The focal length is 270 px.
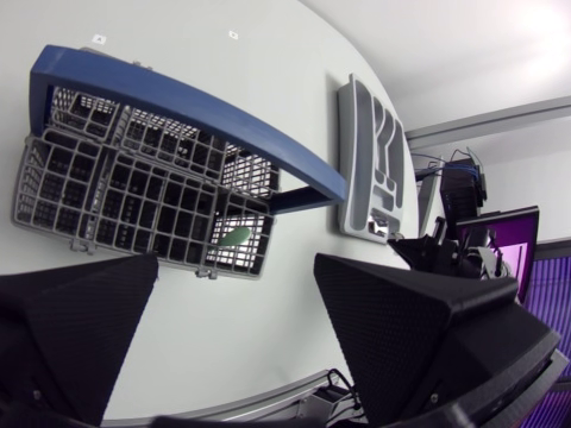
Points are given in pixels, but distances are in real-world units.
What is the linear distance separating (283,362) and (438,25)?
963 millimetres

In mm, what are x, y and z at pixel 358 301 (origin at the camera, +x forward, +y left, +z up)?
(82, -24, -28)

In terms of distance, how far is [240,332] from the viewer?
1.211ft

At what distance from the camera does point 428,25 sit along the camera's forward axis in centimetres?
59.1

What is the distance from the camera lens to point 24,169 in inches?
4.33

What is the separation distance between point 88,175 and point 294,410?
18.97 inches

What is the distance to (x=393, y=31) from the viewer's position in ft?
2.15

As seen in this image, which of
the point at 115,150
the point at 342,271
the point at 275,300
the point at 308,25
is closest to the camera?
the point at 342,271

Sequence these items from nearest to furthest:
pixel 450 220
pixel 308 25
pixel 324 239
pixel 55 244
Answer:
pixel 55 244
pixel 324 239
pixel 308 25
pixel 450 220

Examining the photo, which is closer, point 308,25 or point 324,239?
point 324,239

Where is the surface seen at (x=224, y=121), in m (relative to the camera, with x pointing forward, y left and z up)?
(0.112, 0.026, 0.041)

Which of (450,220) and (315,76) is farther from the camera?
(450,220)

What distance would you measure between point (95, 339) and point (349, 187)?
498 millimetres

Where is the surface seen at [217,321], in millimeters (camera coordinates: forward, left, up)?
(342, 89, -150)

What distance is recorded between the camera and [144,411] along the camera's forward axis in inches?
9.98

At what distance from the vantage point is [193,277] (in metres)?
0.32

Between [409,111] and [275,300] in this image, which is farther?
[409,111]

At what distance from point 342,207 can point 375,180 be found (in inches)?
5.10

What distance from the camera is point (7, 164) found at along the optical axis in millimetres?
165

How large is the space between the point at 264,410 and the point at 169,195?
1.218 feet

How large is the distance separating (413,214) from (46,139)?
3.218 ft

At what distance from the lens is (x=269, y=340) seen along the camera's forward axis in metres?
0.41

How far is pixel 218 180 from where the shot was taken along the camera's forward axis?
0.715 ft
